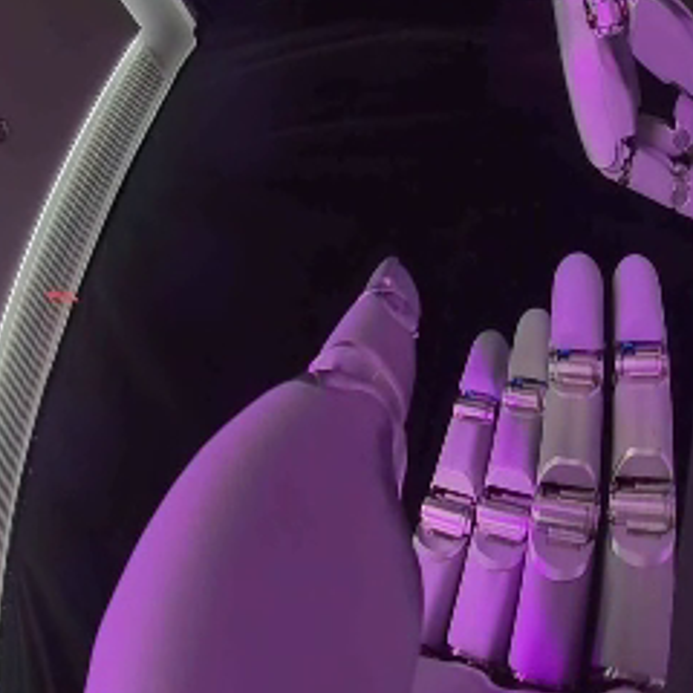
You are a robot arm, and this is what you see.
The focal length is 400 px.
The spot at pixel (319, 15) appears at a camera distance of 46.3 inches.
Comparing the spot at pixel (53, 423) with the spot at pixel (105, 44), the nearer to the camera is the spot at pixel (53, 423).
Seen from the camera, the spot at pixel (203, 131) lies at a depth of 46.9 inches.
